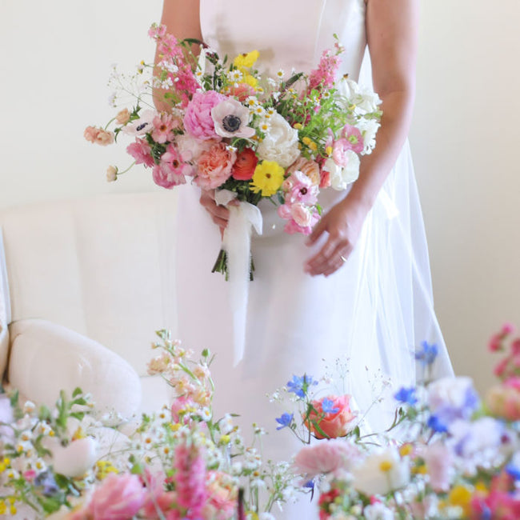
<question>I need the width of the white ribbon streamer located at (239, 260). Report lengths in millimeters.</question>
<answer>Roughly 43 mm.</answer>
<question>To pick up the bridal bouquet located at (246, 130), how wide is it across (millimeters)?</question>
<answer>513 mm</answer>
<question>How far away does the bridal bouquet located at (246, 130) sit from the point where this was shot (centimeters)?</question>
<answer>The depth is 193.2 cm.</answer>
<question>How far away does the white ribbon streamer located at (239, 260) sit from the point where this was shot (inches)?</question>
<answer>It's roughly 83.4 in from the lens.</answer>
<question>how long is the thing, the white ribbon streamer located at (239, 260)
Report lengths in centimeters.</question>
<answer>Approximately 31.9 cm.</answer>
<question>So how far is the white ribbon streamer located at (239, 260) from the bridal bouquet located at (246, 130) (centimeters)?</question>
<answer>approx 29.3 cm</answer>
